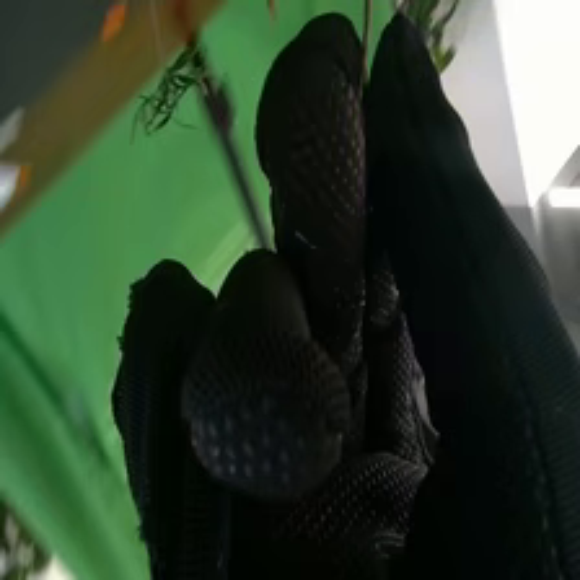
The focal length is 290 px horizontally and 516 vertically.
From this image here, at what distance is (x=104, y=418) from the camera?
3.871 ft

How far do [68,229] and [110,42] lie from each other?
3.594 ft

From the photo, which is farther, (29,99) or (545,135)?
(545,135)

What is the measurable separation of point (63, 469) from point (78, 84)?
1246 mm

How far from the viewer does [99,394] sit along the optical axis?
1.169m

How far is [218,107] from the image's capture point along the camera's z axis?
38.0 centimetres

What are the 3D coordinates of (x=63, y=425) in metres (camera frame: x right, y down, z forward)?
(-0.899, 0.304, 1.135)

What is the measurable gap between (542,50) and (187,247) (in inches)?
108.42

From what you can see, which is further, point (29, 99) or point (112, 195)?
point (112, 195)

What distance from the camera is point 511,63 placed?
2297 mm

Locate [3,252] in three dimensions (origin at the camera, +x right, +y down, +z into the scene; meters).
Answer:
(-1.045, -0.072, 1.051)

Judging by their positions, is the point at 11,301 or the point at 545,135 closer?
the point at 11,301

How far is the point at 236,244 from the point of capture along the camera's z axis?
1.212 meters

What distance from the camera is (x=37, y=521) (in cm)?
111.7

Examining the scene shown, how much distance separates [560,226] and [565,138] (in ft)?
1.363

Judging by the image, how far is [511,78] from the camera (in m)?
2.329

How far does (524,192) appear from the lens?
256.2 centimetres

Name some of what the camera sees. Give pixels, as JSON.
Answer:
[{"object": "glove", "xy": [312, 221]}]
